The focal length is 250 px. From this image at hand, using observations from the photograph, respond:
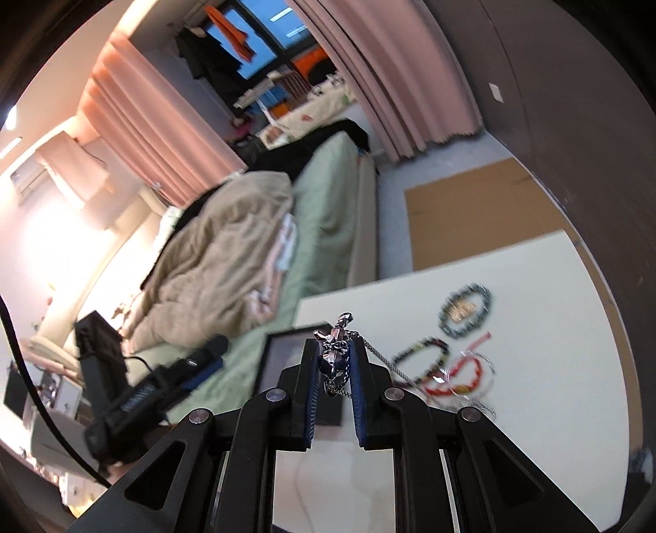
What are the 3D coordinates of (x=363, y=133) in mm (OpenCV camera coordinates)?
(175, -805, 1196)

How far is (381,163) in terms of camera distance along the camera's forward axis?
1.607 meters

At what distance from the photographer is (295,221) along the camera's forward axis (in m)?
0.690

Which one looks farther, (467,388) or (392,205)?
(392,205)

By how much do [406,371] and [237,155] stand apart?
195.1cm

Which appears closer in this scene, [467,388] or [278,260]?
[467,388]

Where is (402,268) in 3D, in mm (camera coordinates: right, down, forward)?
(283, -54, 980)

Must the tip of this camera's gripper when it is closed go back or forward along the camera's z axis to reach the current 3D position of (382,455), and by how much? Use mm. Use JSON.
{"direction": "forward", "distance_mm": 86}

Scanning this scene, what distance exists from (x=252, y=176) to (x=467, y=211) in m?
0.867

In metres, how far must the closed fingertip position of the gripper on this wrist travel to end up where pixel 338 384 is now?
0.021

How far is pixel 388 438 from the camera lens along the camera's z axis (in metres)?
0.061

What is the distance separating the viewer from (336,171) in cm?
85.4

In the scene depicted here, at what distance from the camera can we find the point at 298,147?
1.102m

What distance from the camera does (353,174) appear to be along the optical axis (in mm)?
990

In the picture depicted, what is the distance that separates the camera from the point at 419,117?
123.9cm

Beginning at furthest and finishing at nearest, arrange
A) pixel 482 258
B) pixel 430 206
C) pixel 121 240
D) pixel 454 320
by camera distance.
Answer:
pixel 121 240 > pixel 430 206 > pixel 482 258 > pixel 454 320

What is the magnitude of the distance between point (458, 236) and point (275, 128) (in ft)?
4.682

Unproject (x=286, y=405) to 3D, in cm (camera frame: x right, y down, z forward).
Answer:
(-1.4, 3.9, 7.1)

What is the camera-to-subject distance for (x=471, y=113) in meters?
1.113

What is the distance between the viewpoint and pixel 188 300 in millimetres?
594

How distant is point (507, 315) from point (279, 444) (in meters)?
0.269

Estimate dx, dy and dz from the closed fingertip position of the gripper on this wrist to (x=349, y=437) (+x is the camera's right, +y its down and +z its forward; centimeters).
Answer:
(1.9, 14.0, 11.9)

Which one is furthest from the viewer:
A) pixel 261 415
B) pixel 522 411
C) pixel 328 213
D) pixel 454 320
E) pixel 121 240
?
pixel 121 240

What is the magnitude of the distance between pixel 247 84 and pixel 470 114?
1931mm

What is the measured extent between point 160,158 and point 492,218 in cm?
241.6

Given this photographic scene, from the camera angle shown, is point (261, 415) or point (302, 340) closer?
point (261, 415)

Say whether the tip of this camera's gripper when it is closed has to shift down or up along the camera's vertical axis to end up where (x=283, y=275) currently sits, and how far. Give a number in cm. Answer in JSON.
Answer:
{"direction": "up", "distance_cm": 5.1}
